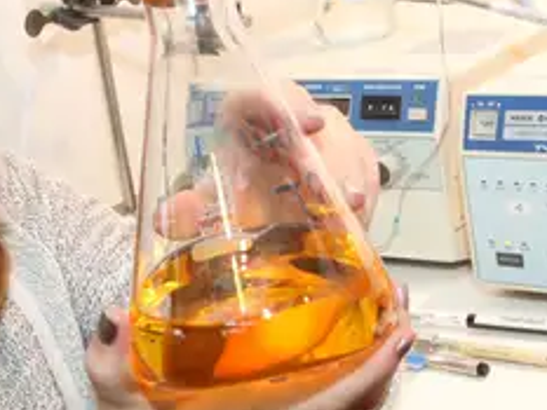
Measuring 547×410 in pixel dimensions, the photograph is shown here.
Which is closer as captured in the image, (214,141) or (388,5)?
(214,141)

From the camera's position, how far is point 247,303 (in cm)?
82

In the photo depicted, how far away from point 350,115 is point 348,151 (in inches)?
8.5

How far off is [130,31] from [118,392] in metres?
0.96

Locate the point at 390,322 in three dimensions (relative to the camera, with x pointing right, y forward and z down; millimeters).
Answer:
(71, 846, 71)

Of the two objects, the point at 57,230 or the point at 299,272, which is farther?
the point at 57,230

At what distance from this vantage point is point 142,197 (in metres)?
0.90

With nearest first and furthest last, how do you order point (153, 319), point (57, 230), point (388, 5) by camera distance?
1. point (153, 319)
2. point (57, 230)
3. point (388, 5)

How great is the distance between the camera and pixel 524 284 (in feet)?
4.46

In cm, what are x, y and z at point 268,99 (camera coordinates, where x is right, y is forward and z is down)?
(0, 90, -7)

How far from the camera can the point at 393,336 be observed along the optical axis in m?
0.83

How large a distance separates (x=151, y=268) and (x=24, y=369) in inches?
11.7

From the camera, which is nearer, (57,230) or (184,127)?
(184,127)

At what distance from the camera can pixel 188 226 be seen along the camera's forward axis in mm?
870

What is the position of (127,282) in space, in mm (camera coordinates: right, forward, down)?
(-126, 1210, 67)

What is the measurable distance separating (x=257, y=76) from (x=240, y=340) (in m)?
0.18

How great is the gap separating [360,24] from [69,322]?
58 centimetres

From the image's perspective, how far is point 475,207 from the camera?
136 cm

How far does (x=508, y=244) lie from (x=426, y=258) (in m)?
0.15

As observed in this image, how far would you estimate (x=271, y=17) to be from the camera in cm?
176

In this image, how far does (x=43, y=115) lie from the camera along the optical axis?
1657 millimetres

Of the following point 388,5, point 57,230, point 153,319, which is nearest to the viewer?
point 153,319

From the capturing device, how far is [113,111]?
175cm
